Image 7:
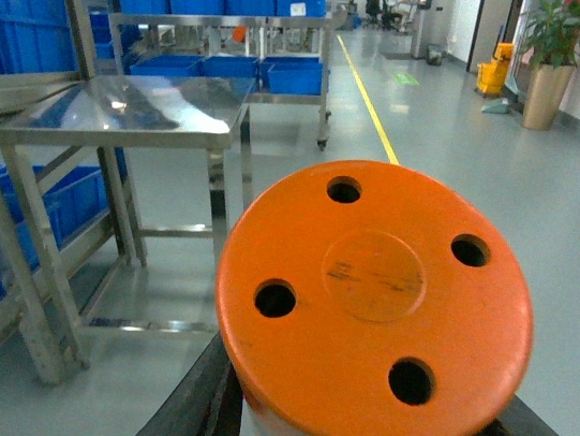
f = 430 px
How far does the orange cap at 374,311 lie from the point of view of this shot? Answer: around 6 centimetres
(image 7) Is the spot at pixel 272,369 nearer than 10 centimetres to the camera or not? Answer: yes
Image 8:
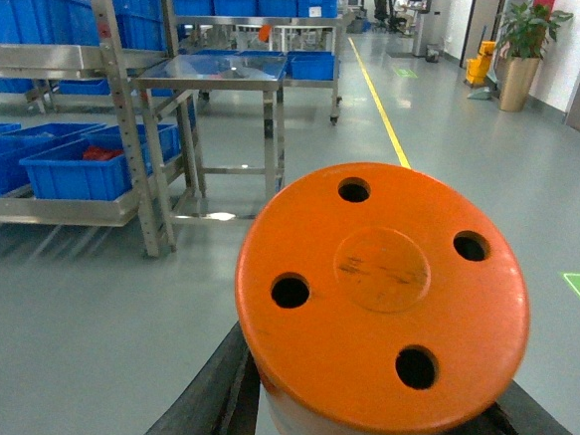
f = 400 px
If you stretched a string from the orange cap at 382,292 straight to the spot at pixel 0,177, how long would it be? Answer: around 195 centimetres
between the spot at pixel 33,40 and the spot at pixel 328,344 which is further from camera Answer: the spot at pixel 33,40
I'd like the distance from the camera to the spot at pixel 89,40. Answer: around 149 centimetres
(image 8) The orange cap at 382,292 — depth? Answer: around 6 centimetres
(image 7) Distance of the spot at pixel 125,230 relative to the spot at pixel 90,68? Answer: around 62 centimetres
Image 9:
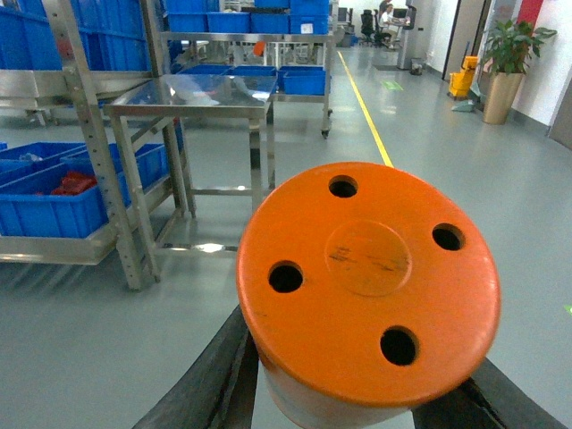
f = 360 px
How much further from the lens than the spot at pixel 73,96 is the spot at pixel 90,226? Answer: around 19 centimetres
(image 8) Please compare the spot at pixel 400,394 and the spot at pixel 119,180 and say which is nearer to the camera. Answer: the spot at pixel 400,394
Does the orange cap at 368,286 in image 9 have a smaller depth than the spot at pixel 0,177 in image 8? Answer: yes
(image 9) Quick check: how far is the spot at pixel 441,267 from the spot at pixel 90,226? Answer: around 144 centimetres
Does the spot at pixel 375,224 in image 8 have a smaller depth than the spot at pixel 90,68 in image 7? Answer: yes
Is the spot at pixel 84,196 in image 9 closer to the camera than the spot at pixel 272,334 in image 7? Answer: no
